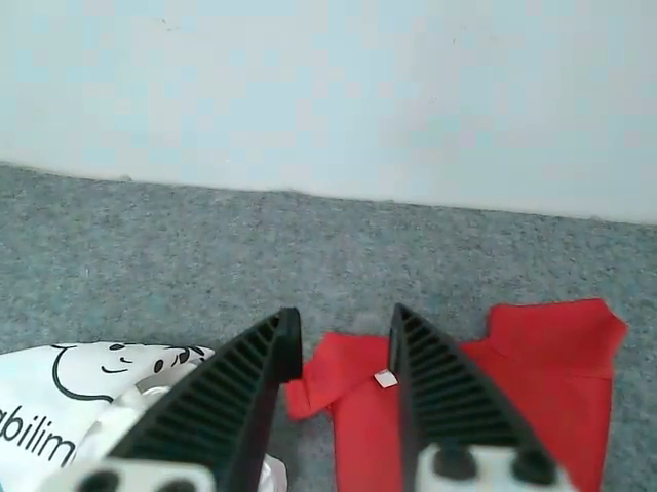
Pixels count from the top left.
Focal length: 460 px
Input: what depth is the white printed shirt seen at column 62, row 401 at
Reply in plain English.
Output: I'd say 27.3 cm.
Input: Could you estimate how far pixel column 218, row 441 is from the camera? Reply in plain English.
Output: Close to 8.4 cm.
Input: For pixel column 275, row 447 and pixel column 246, row 325, which is farther from the camera? Reply in plain English.
Output: Pixel column 246, row 325 is further away.
Input: What's the distance from my viewpoint to pixel column 201, row 454? Reply in plain English.
Output: Its depth is about 8.1 cm.
Input: Which of these two is further from the camera: pixel column 91, row 394, pixel column 139, row 31? Reply in plain English.
Output: Pixel column 139, row 31 lies farther out.
Input: Where along the depth axis is pixel column 618, row 24, counting from the camera? Reply in plain English.
Output: 32.8 cm from the camera.
